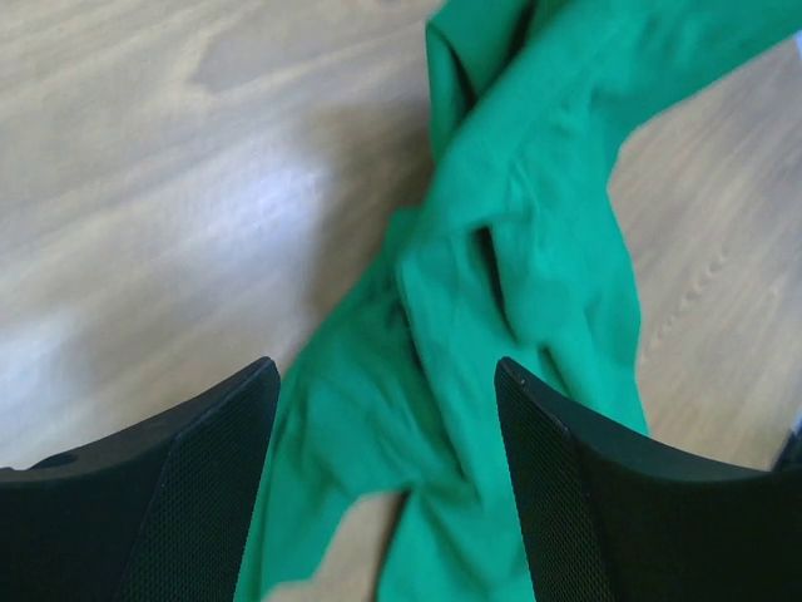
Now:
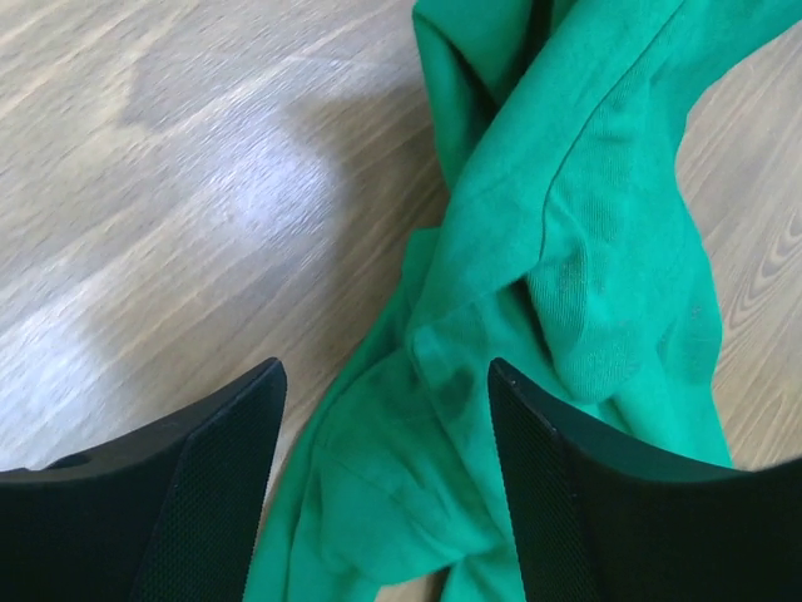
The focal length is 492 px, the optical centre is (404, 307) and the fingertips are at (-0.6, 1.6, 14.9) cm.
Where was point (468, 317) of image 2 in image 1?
[445, 249]
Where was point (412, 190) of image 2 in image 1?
[397, 181]
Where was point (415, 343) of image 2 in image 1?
[402, 268]
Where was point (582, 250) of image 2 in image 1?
[533, 210]
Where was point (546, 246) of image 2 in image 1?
[508, 199]
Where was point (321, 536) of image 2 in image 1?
[302, 447]
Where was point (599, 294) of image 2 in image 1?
[542, 248]
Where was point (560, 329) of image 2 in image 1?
[510, 267]
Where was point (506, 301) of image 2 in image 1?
[473, 246]
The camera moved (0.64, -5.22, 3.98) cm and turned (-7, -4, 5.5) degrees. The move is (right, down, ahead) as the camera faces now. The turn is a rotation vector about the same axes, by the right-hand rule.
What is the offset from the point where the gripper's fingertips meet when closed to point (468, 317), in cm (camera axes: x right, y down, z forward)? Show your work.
In image 1: (445, 249)
Lens distortion: small
With the camera's turn undone = (445, 249) rotated by (7, 4, -5.5) degrees = (472, 181)
Parallax in y = 181 - 317 = -136 px
Pixels from centre = 181 - 307 = -126 px
Depth = (focal length * move down - pixels from centre * move ahead) / parallax = (492 * (-5.22) - (-126) * 3.98) / (-136) = (-2568.24 - (-501.48)) / (-136) = -2066.76 / (-136) = 15.2 cm
Right of the camera = (x - centre x) * depth / focal length = (468 - 404) * 15.2 / 492 = 2.0 cm
Down from the camera = (y - centre y) * depth / focal length = (317 - 307) * 15.2 / 492 = 0.3 cm
Offset = (right, down, depth) - fingertips = (2.0, 0.3, 15.2) - (-0.6, 1.6, 14.9) = (2.6, -1.3, 0.3) cm
If I closed now, would that point be between the fingertips? maybe
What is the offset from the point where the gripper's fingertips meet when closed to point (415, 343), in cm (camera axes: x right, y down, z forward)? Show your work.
In image 1: (402, 268)
Lens distortion: small
With the camera's turn undone = (402, 268) rotated by (7, 4, -5.5) degrees = (430, 205)
Parallax in y = 205 - 343 = -138 px
Pixels from centre = 205 - 307 = -102 px
Depth = (focal length * move down - pixels from centre * move ahead) / parallax = (492 * (-5.22) - (-102) * 3.98) / (-138) = (-2568.24 - (-405.96)) / (-138) = -2162.28 / (-138) = 15.7 cm
Right of the camera = (x - centre x) * depth / focal length = (415 - 404) * 15.7 / 492 = 0.4 cm
Down from the camera = (y - centre y) * depth / focal length = (343 - 307) * 15.7 / 492 = 1.1 cm
Offset = (right, down, depth) - fingertips = (0.4, 1.1, 15.7) - (-0.6, 1.6, 14.9) = (1.0, -0.5, 0.8) cm
If I closed now, would that point be between the fingertips? maybe
